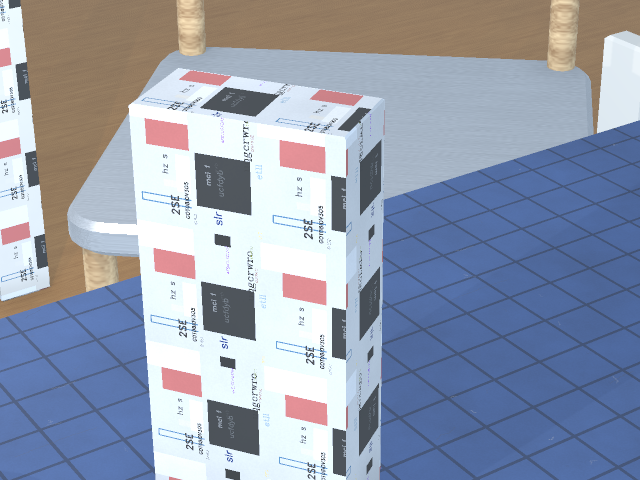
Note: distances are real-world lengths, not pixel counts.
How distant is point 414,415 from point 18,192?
1.358 meters

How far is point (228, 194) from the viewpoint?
1.863ft

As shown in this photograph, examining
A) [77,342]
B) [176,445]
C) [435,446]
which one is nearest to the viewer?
[176,445]

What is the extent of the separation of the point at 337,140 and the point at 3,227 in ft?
4.990

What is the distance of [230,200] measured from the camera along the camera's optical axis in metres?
0.569

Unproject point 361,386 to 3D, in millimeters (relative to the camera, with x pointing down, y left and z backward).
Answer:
(58, -16, -605)

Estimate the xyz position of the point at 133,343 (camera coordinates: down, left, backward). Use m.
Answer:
(0.053, 0.095, -0.774)

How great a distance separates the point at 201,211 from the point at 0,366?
0.739 feet

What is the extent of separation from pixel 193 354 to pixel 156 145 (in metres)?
0.090

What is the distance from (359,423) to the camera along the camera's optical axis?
24.05 inches

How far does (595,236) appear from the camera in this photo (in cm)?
87.3

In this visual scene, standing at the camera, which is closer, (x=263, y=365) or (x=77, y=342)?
(x=263, y=365)

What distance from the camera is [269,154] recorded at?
0.553m

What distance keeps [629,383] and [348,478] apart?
190 mm

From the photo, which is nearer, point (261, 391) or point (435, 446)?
point (261, 391)

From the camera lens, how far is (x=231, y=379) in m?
0.607

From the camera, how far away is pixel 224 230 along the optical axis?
576 mm

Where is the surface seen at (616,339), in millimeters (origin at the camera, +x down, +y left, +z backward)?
(51, -151, -774)

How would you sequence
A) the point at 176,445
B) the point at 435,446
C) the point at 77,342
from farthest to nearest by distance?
the point at 77,342
the point at 435,446
the point at 176,445

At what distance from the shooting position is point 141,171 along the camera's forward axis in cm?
57.9

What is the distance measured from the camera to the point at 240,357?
600 mm

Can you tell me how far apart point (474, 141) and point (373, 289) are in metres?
0.798

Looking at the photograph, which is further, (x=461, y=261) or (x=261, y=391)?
(x=461, y=261)
